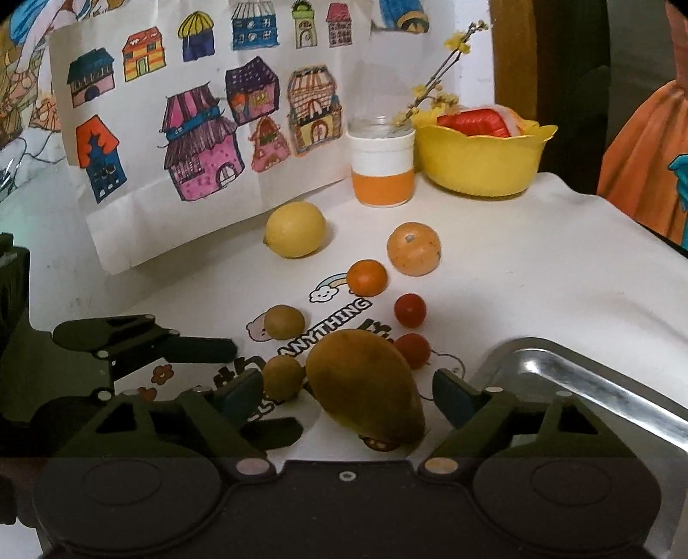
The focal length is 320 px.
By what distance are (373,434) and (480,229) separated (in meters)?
0.268

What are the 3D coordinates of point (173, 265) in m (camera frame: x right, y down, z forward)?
(-0.184, -0.033, 0.308)

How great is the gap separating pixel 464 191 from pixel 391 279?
0.193 meters

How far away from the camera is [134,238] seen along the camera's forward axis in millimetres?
259

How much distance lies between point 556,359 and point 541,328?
0.142 ft

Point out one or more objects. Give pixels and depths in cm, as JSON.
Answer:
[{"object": "mango", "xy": [366, 391], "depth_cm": 14.9}, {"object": "yellow bowl", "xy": [482, 159], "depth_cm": 32.6}, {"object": "orange-and-white cup", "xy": [383, 168], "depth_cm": 35.4}, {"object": "metal tray", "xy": [602, 387], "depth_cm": 15.5}, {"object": "white printed cloth", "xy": [538, 275], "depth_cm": 26.3}]

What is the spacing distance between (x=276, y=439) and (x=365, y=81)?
41.0 cm

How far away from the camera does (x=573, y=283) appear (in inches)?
9.82

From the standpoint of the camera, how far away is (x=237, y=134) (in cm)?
27.8

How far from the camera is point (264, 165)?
0.313 m

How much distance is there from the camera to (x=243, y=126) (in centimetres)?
27.6

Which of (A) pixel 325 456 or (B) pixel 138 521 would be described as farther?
(A) pixel 325 456

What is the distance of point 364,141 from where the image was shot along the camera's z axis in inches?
13.19

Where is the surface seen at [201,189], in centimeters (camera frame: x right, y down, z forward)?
(-14.6, -10.6, 28.8)

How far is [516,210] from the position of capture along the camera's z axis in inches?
14.23

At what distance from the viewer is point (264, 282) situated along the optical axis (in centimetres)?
29.8

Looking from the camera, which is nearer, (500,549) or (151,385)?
(500,549)

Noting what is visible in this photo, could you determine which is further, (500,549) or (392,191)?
(392,191)
